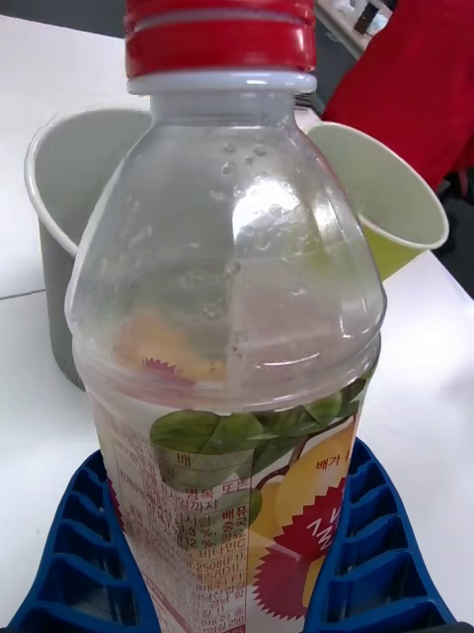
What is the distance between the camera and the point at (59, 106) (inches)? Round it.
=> Looks like 25 in.
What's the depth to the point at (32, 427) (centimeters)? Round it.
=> Its depth is about 37 cm.
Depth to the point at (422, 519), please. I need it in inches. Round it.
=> It's about 19 in away.
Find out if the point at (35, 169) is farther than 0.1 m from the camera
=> Yep
